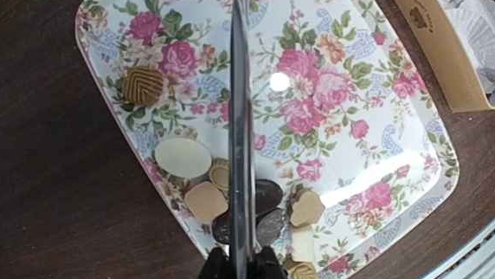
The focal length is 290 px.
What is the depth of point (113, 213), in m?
0.21
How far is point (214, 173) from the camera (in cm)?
19.3
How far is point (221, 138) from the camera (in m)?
0.21
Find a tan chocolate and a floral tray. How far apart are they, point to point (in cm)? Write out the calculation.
Tan chocolate: pixel (143, 82), depth ≈ 19.4 cm
Floral tray: pixel (349, 126), depth ≈ 21.1 cm
Offset in the image plane ≈ 15.3 cm
Depth offset = 21.1 - 19.4 = 1.7 cm
Total distance = sqrt(offset in the image plane^2 + depth offset^2) = sqrt(15.3^2 + 1.7^2) = 15.4 cm
